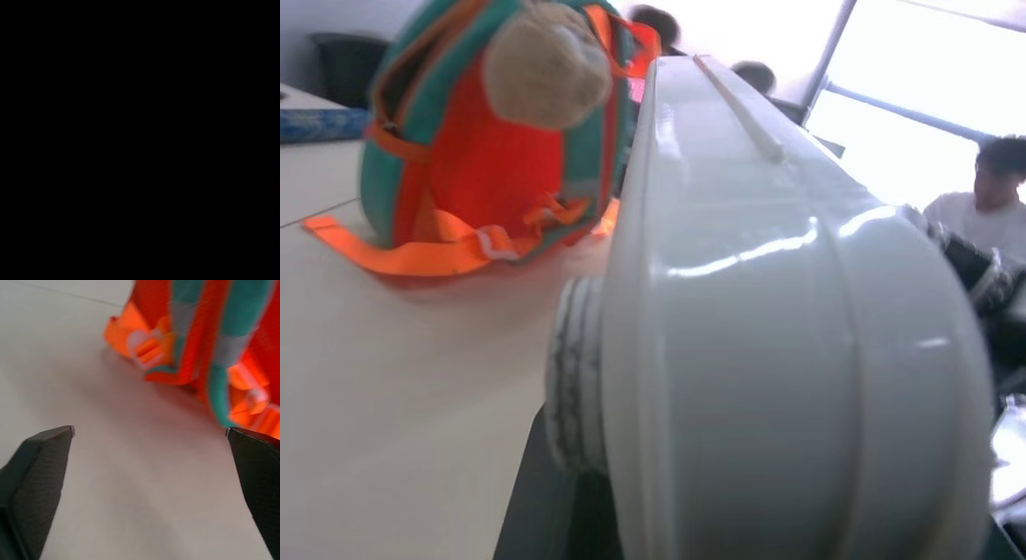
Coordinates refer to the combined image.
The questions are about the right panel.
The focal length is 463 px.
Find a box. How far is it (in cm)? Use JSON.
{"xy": [769, 351], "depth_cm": 5.1}
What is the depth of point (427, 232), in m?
0.35
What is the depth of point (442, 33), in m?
0.31
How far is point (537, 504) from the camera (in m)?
0.06
